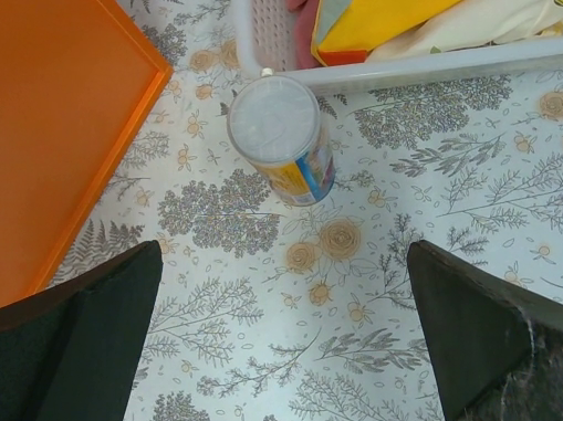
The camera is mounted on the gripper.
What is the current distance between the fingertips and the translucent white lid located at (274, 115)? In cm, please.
approx 16.5 centimeters
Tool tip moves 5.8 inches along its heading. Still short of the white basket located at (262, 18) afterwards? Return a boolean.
true
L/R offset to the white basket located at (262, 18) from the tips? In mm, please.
23 millimeters to the left, roughly.
